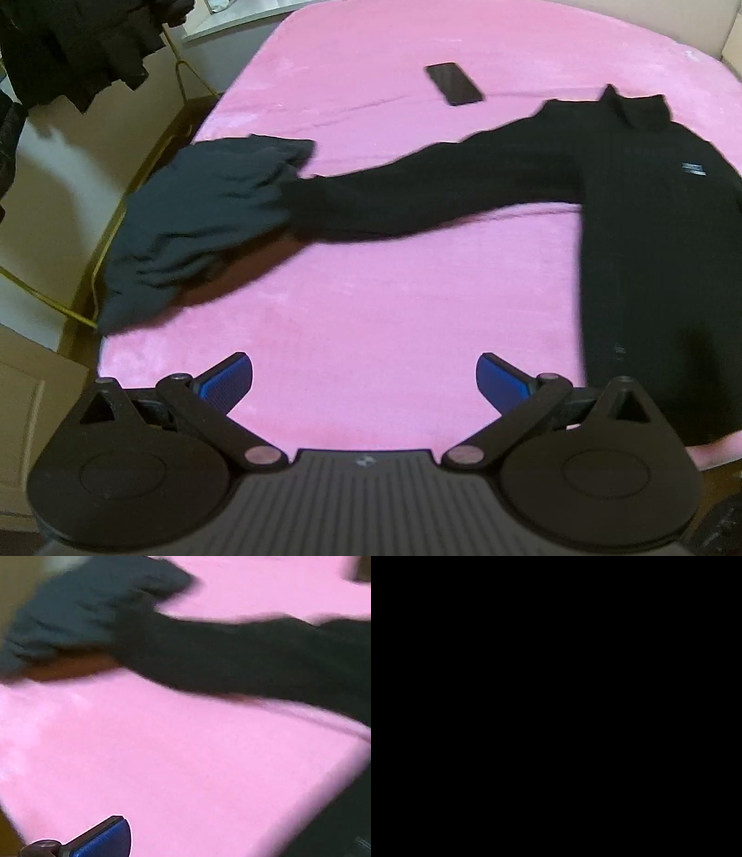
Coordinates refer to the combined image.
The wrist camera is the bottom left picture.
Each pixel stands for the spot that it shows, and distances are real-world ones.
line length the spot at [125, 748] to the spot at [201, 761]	11.0 centimeters.
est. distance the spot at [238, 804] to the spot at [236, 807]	0.4 centimeters.
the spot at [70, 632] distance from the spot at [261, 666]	34.3 centimeters.
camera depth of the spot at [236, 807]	40.5 centimeters.
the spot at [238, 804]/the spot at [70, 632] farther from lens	The spot at [70, 632].
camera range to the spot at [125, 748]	51.0 centimeters.
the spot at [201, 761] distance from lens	45.7 centimeters.
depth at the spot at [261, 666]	50.8 centimeters.
